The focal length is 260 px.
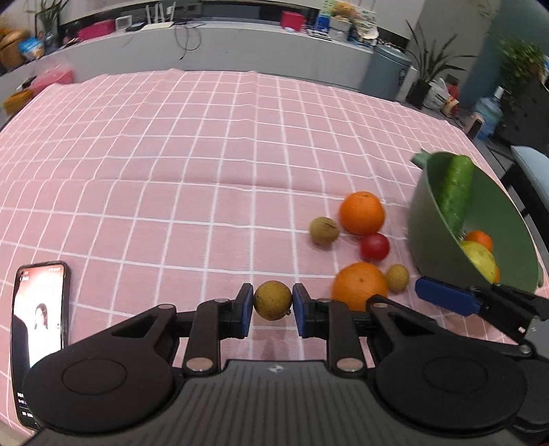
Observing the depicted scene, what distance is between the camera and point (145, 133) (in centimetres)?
29.7

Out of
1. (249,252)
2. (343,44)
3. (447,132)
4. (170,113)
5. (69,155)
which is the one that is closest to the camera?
(249,252)

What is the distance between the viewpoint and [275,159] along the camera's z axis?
0.988 ft

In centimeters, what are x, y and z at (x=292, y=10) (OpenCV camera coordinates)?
(10.2, -151.7, 128.0)

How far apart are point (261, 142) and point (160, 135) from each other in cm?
13.7

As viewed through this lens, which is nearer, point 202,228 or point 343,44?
point 202,228

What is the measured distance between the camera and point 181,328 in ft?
0.300

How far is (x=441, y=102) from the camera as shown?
1.663 m

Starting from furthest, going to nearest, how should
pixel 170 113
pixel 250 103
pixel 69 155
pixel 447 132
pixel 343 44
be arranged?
pixel 343 44
pixel 447 132
pixel 250 103
pixel 170 113
pixel 69 155

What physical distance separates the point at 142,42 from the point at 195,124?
4.752 feet

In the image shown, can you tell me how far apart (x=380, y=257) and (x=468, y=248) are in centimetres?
9.7

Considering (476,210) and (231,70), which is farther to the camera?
(231,70)

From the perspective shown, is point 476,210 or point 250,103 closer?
point 476,210

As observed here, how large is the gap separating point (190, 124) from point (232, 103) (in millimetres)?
88

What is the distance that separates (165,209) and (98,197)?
86mm

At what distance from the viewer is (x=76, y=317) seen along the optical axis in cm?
15.6

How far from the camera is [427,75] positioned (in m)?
1.469

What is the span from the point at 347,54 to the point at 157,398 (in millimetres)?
1795

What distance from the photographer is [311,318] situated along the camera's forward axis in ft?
0.352

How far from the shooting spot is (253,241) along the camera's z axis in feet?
0.758

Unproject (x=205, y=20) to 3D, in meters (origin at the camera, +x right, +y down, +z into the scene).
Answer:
(-0.488, -1.399, 1.227)

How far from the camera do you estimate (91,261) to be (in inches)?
7.39

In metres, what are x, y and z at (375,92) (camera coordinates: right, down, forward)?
(0.619, -0.867, 1.368)
